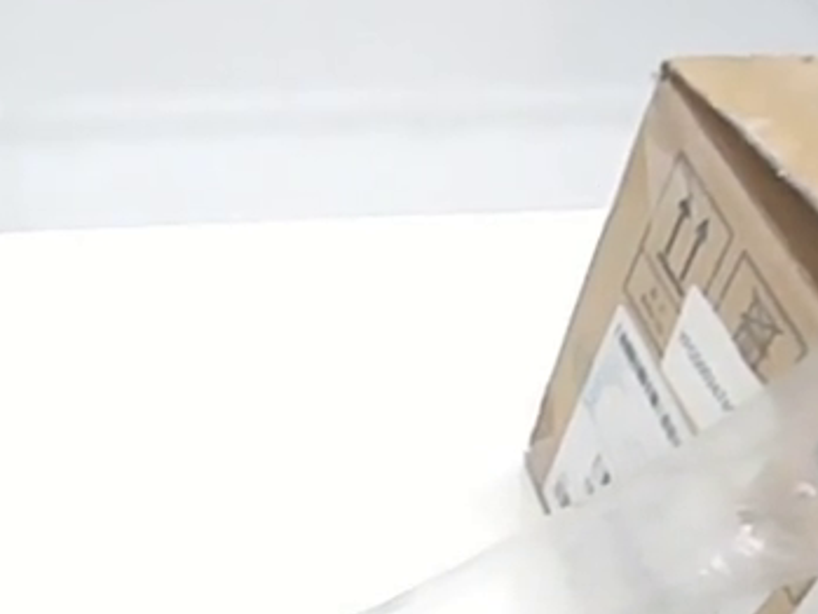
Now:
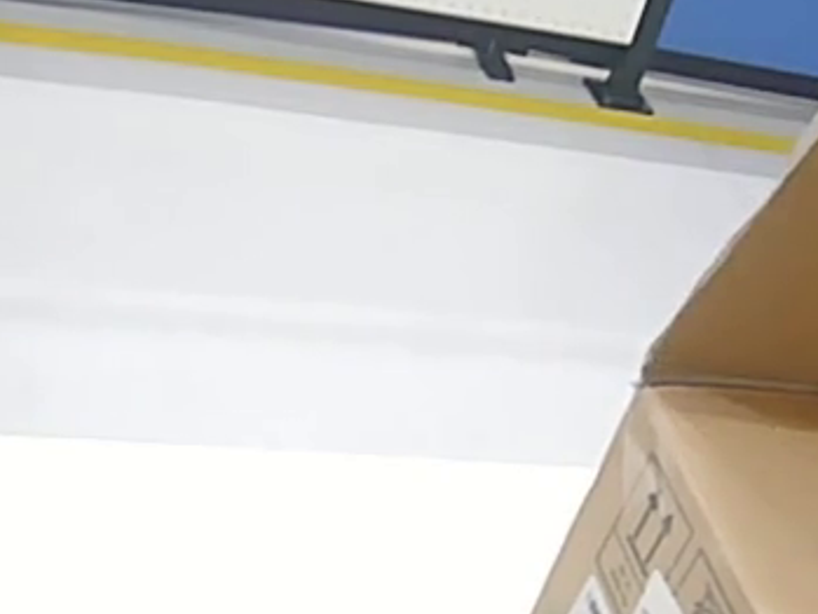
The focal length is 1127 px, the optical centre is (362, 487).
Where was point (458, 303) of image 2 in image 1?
[453, 75]
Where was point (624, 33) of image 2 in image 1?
out of view
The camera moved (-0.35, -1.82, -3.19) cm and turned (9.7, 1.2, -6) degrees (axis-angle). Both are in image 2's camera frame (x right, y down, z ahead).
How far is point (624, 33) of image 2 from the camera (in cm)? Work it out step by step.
Same point in image 1: out of view, so can't triangulate
Depth by eye ≈ 254.4 cm
